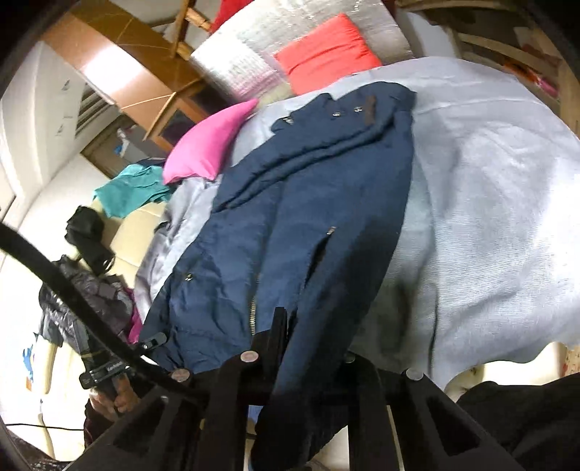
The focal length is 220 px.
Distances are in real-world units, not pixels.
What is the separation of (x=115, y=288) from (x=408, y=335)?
0.85 m

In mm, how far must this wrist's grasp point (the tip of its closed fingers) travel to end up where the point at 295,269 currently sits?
104

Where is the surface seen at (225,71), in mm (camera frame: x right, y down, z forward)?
(-343, -929, 799)

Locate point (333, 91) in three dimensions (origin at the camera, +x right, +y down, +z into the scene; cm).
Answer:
(11.7, -47.4, 51.2)

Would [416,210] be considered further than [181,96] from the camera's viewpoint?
No

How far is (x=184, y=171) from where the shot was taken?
71.4 centimetres

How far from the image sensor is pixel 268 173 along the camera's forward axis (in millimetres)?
347

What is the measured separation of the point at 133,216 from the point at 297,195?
2.864 feet

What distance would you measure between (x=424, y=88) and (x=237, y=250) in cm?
46.4

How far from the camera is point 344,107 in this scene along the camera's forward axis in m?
0.29

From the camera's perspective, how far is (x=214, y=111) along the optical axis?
942mm

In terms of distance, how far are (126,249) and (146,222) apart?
144 mm

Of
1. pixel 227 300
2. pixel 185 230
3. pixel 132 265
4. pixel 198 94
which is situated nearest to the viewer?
pixel 227 300

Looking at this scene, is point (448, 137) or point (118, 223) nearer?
point (448, 137)

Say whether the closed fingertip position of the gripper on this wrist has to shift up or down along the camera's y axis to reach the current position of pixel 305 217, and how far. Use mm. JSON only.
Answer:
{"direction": "up", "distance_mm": 80}

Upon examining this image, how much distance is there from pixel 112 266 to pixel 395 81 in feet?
3.53

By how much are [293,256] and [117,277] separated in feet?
2.52

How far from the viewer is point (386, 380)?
7.3 centimetres

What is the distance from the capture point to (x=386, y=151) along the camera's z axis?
0.23m

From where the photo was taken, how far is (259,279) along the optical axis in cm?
27.1

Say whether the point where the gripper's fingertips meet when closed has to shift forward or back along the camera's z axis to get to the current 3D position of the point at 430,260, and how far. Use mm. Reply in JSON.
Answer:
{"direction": "forward", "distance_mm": 25}

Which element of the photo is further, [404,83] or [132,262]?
[132,262]

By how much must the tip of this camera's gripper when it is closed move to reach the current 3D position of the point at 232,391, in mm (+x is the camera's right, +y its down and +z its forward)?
(-22, 11, -65)

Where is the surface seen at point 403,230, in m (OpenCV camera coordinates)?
(0.096, -0.021, 0.176)

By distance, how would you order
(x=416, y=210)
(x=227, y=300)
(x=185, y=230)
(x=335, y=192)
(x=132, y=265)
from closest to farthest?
(x=416, y=210), (x=335, y=192), (x=227, y=300), (x=185, y=230), (x=132, y=265)

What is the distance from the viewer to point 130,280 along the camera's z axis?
0.67 metres

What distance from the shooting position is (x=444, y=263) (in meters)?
0.15
